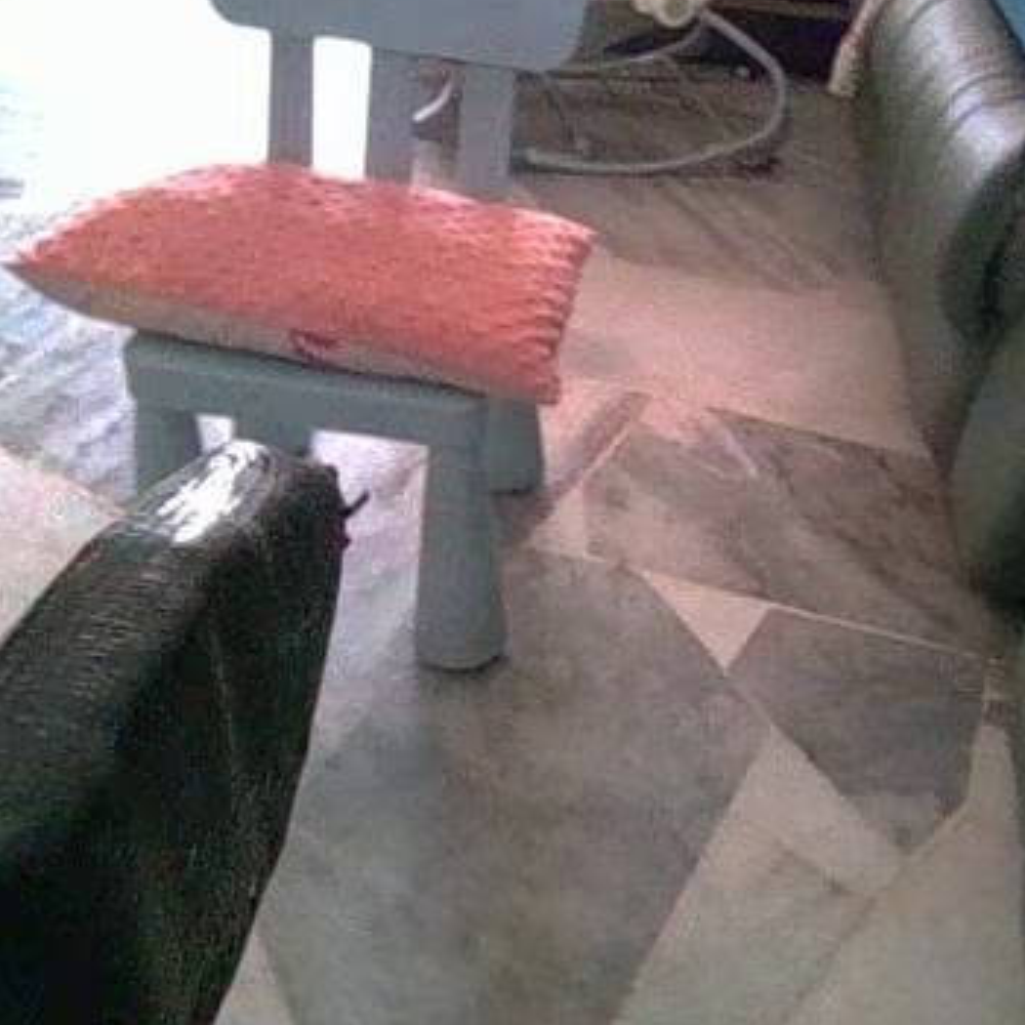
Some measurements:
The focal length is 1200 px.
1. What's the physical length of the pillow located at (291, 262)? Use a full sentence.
The object referred to as the pillow located at (291, 262) is roughly 40.5 centimeters long.
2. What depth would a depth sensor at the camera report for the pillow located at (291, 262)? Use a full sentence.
The pillow located at (291, 262) sits 91.9 centimeters from the camera.
